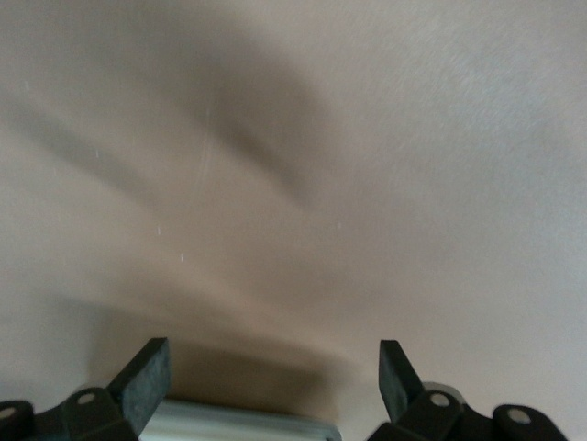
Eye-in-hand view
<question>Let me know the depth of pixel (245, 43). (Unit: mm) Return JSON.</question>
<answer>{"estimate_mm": 158}</answer>
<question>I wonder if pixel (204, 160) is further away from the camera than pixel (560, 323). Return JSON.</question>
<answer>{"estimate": false}</answer>
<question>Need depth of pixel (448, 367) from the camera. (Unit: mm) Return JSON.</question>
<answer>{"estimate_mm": 331}</answer>
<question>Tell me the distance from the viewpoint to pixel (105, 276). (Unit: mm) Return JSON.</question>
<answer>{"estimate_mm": 257}</answer>
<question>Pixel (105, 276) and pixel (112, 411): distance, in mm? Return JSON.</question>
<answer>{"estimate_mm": 177}</answer>
